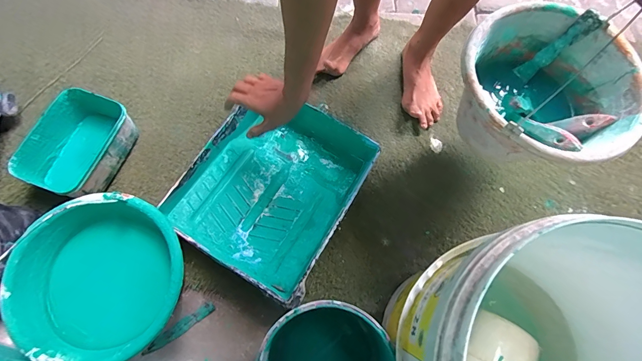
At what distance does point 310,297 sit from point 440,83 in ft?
1.873

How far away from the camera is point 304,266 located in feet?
1.987

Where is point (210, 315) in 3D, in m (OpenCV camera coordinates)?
(-0.203, 0.246, 0.613)

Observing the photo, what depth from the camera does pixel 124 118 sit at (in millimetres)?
643

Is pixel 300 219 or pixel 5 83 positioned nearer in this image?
pixel 300 219

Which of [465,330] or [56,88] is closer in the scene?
[465,330]

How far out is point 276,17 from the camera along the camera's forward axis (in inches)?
33.72

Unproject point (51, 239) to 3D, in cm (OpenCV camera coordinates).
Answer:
(-42.1, 9.3, 52.5)

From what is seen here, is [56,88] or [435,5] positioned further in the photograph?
[56,88]

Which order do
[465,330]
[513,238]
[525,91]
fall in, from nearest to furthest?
1. [465,330]
2. [513,238]
3. [525,91]

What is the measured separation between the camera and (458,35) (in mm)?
860

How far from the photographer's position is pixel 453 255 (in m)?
0.458

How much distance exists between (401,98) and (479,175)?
0.243 metres

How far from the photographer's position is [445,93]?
789mm

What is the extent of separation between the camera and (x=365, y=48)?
0.822m

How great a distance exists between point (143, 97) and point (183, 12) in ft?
0.869

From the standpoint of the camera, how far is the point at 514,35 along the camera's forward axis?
54.7cm

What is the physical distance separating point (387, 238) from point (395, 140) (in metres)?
0.219

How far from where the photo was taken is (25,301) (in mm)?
487

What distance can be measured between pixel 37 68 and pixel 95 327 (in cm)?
61.8

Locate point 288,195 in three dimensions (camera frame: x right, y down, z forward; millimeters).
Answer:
(-64, 30, 654)

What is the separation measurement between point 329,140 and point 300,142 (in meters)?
0.063

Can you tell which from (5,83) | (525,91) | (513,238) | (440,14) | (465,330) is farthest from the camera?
(5,83)
